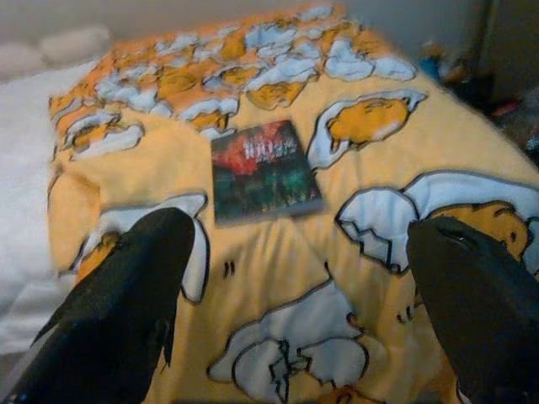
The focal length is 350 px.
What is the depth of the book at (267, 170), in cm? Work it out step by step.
Physical size ≈ 13.7 cm
Edges: (213, 177), (308, 165)
Size in pixels = √((308 - 213)² + (177 - 165)²) = 96 px
Distance from the camera = focal length · physical size / size in pixels = 350 · 13.7 / 96 = 49.9 cm
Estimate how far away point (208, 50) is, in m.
1.10
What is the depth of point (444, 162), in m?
0.45
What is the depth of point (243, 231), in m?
0.42
